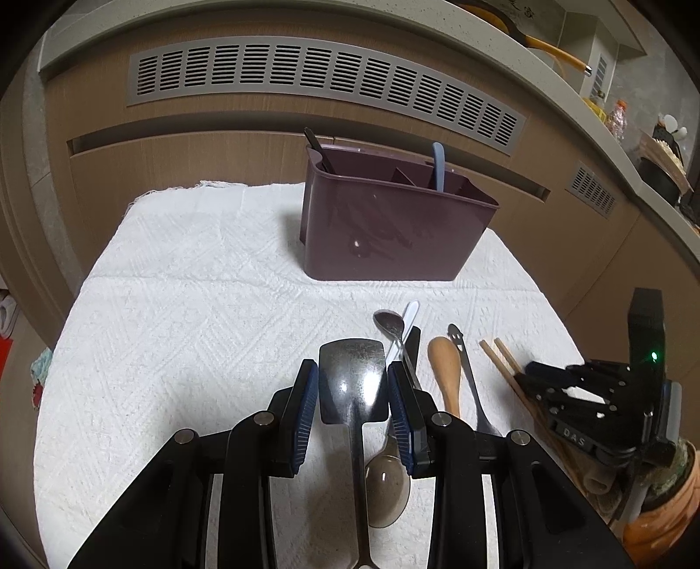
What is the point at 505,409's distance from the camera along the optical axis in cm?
19.4

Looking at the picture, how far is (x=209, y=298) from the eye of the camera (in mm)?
207

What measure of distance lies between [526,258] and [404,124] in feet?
1.470

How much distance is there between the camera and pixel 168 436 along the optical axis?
125 mm

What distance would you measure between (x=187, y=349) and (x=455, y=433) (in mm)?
185

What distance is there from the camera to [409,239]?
0.784 ft

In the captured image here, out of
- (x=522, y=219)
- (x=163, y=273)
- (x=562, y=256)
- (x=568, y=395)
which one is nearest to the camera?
(x=568, y=395)

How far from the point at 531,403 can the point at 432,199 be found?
210mm

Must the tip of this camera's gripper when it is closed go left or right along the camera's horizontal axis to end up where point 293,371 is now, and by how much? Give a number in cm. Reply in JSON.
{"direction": "left", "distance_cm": 4.0}

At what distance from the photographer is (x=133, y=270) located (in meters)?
0.203

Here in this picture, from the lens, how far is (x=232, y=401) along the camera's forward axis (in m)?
0.156

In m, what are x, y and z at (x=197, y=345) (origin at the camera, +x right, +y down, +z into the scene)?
(-0.115, 0.037, 0.176)

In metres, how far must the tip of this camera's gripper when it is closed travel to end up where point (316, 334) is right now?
0.084

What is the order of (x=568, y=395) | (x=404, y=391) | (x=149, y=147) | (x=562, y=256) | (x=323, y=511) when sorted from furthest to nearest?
(x=562, y=256) → (x=149, y=147) → (x=568, y=395) → (x=323, y=511) → (x=404, y=391)

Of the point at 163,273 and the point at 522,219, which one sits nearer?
the point at 163,273

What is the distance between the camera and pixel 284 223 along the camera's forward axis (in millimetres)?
305

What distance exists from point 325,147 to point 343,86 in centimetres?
12.4

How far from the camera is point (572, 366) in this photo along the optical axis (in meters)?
0.187

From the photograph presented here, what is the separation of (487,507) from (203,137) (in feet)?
1.613

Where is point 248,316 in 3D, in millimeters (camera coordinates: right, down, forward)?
(-82, 17, 205)

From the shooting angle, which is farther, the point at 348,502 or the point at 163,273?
the point at 163,273

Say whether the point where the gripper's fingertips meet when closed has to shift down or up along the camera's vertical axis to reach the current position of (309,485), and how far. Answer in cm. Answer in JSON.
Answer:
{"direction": "down", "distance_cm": 7.8}

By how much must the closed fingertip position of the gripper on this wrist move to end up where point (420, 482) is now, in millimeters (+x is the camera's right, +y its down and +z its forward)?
(46, 88, 12)

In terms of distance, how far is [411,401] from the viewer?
82mm

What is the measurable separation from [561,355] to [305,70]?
47.4 centimetres

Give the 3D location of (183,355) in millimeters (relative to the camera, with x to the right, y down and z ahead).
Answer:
(-123, 44, 167)

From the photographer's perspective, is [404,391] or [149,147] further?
[149,147]
